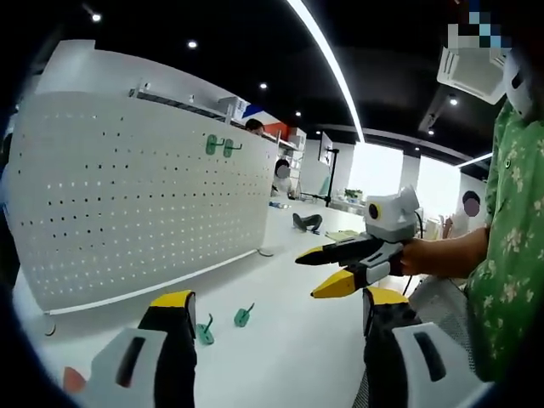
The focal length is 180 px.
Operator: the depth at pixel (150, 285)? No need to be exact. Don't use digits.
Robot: twenty-nine centimetres
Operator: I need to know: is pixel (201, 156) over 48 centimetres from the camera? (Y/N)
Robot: N
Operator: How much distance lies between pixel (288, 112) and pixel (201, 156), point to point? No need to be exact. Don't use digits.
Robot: four hundred eighty-five centimetres
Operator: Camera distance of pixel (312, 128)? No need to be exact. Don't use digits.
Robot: five hundred twenty-five centimetres
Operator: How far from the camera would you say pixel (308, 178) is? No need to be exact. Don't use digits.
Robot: five hundred twenty-six centimetres
